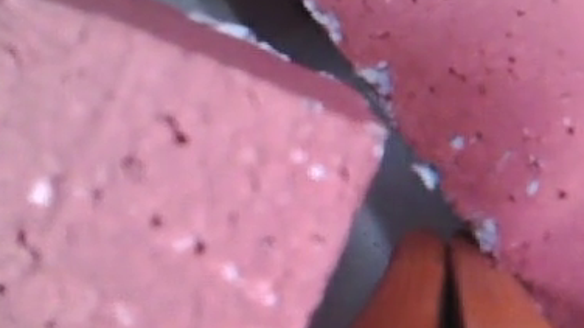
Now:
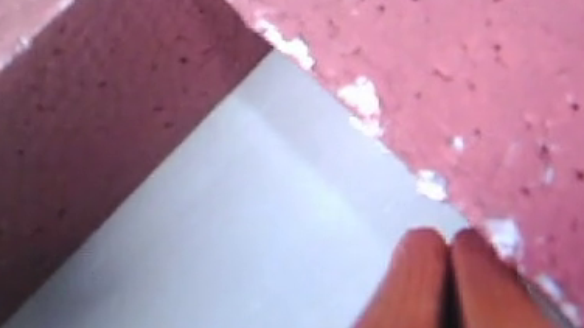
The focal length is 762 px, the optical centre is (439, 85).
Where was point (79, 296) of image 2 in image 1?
out of view
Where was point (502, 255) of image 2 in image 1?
moved
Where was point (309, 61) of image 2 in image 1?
moved
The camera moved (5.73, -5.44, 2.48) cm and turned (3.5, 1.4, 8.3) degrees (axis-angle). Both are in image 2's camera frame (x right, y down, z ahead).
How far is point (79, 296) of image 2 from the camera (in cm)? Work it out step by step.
Same point in image 1: out of view, so can't triangulate
Depth ≈ 15.4 cm
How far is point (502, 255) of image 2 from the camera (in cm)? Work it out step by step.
Same point in image 1: it moved, so can't triangulate
Depth ≈ 9.8 cm
